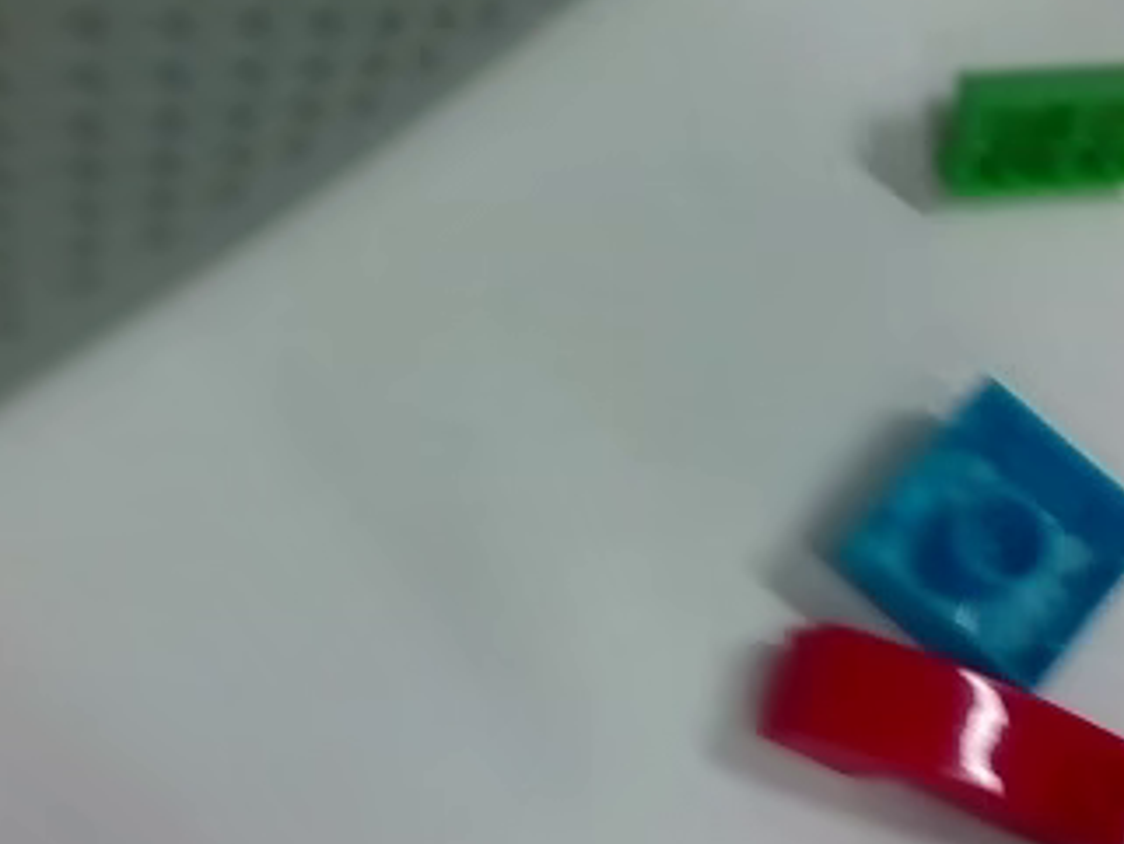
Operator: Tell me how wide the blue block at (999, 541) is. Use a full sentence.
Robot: Measured across, the blue block at (999, 541) comes to 3.1 centimetres.
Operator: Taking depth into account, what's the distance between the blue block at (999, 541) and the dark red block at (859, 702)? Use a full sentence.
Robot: The estimated distance from the dark red block at (859, 702) to the blue block at (999, 541) is 3.1 centimetres.
